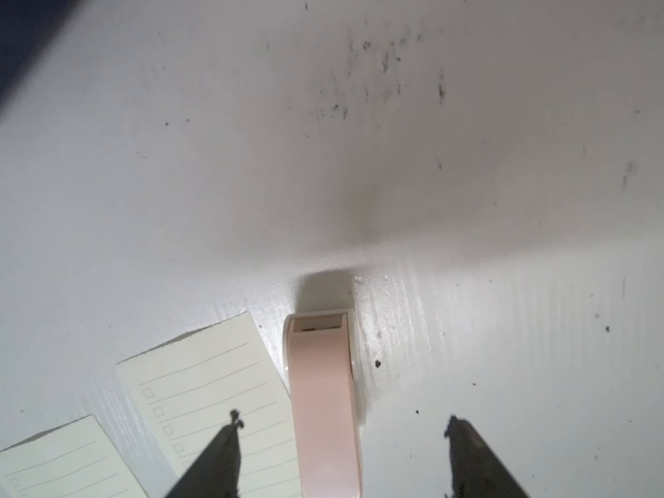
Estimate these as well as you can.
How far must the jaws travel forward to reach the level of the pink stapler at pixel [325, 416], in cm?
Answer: Roughly 2.5 centimeters
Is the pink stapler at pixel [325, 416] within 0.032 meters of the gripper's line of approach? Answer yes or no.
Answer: Yes
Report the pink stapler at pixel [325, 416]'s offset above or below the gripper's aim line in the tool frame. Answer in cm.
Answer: 2.0 centimeters down
